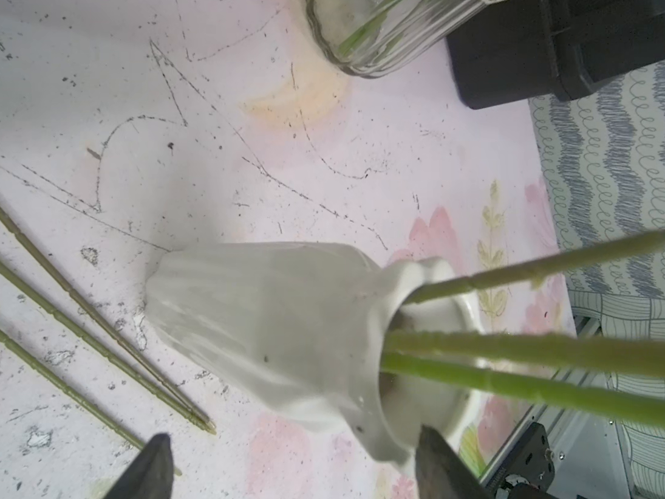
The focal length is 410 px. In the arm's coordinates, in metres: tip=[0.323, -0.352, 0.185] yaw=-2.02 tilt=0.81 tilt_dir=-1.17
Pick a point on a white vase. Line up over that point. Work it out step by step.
White vase: pixel (281, 315)
Where the gripper would land: (128, 348)
Error right in the picture ≈ 0.010 m
Error up in the picture ≈ 0.027 m
Picture right, in the arm's axes = (cos(yaw), sin(yaw)) = (cos(-2.02), sin(-2.02)) = (-0.434, -0.901)
Picture up, in the arm's axes = (-sin(yaw), cos(yaw)) = (0.901, -0.434)
Move = error right * picture right + error up * picture up = 0.010 * (-0.434, -0.901) + 0.027 * (0.901, -0.434) = (0.020, -0.021) m
Goal = tip + move = (0.323, -0.352) + (0.020, -0.021) = (0.343, -0.373) m
Length of the move = sqrt(0.020^2 + (-0.021)^2) = 0.029 m
Lined up before moving (within 0.02 m)? 0.029 >= 0.02, so no
